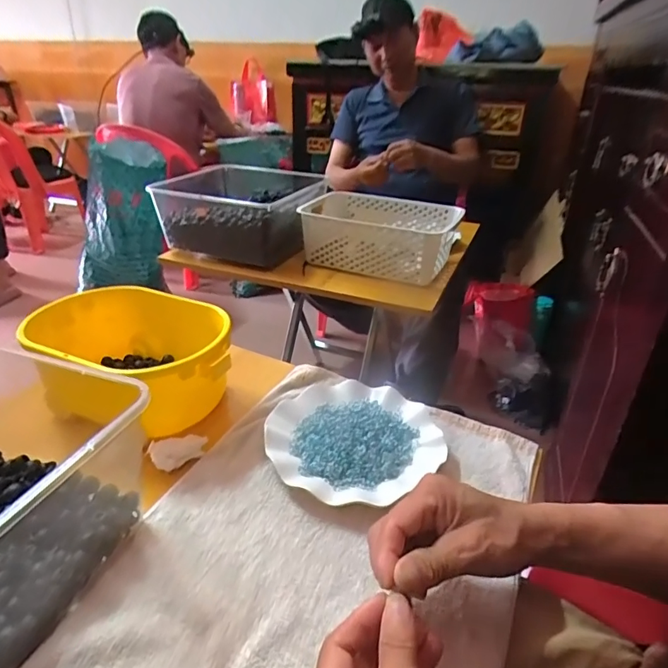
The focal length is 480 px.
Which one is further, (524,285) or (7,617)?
(524,285)

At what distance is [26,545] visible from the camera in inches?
15.75

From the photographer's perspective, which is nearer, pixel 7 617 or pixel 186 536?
pixel 7 617

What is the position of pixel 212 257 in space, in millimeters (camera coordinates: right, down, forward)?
(-251, -159, 995)

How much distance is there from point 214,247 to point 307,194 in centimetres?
30.4

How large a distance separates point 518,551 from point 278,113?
9.051ft

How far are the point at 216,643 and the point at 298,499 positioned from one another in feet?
0.439

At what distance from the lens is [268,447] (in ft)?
1.619

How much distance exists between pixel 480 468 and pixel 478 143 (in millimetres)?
1358

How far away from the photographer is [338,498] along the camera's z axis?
44.7 cm

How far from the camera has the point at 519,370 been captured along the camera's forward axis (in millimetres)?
1527

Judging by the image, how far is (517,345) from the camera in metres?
1.524

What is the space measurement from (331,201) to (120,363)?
0.658 m

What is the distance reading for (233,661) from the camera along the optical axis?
1.103ft

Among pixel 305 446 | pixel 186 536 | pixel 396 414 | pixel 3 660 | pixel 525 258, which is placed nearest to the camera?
pixel 3 660

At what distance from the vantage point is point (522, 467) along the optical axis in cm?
50.7

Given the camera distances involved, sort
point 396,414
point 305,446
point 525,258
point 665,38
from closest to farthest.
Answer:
point 305,446
point 396,414
point 665,38
point 525,258

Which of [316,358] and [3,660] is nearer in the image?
[3,660]

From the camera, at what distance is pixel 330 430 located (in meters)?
0.517

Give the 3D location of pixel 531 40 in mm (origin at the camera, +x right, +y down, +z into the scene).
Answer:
(752, -1117, 1831)

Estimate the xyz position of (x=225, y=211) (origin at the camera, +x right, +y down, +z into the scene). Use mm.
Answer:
(-212, -237, 936)

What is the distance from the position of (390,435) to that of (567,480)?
47.9 cm

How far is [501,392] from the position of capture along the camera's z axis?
135.7 cm
